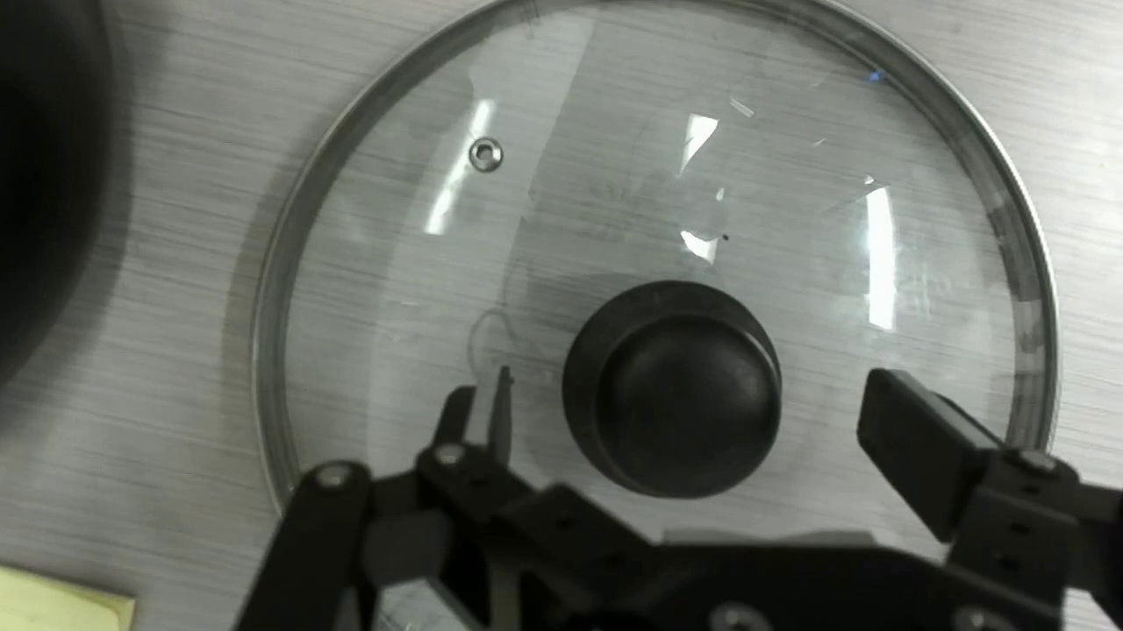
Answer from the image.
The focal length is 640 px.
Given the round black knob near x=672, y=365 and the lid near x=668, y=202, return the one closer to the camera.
The round black knob is nearer the lens.

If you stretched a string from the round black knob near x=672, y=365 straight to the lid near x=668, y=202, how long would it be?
7 cm

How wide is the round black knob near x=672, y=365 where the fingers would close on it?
It's about 6 cm across.

